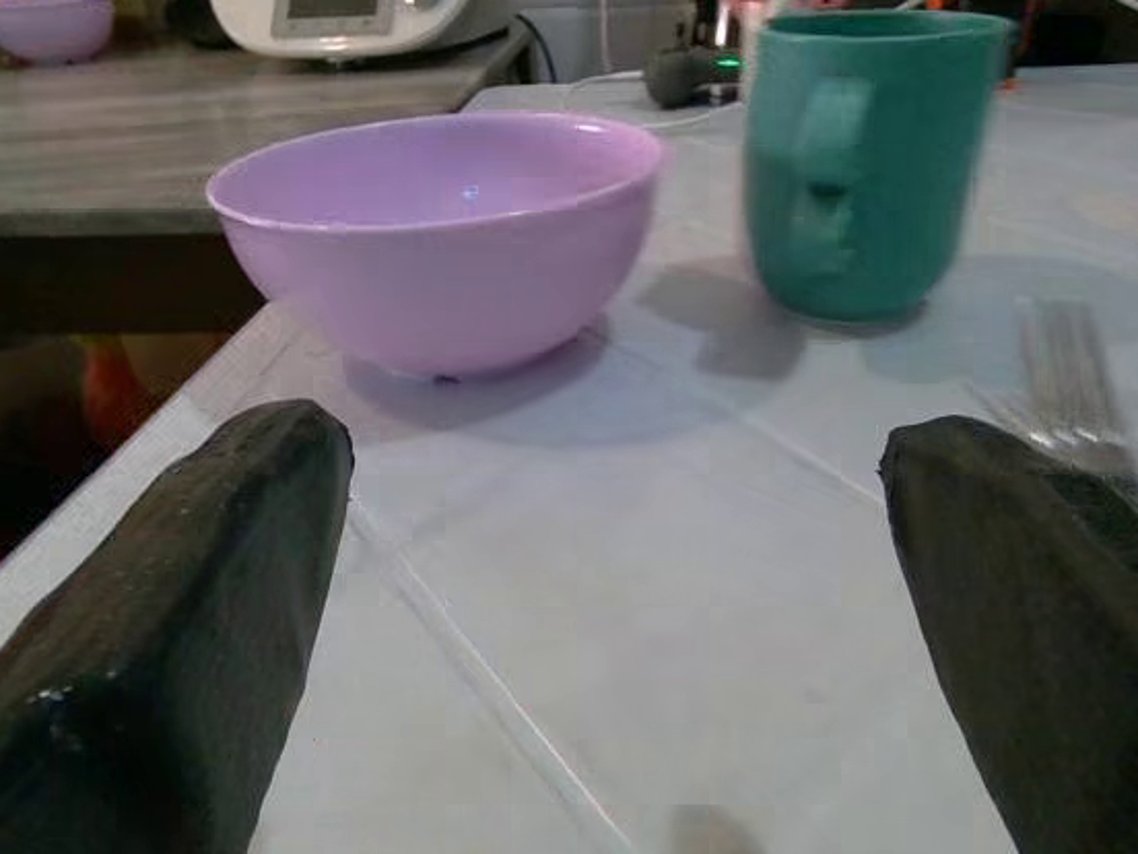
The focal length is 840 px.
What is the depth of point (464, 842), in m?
0.137
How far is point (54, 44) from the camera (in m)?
0.929
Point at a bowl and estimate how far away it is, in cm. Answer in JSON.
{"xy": [442, 244], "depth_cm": 21.7}
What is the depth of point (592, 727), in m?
0.156
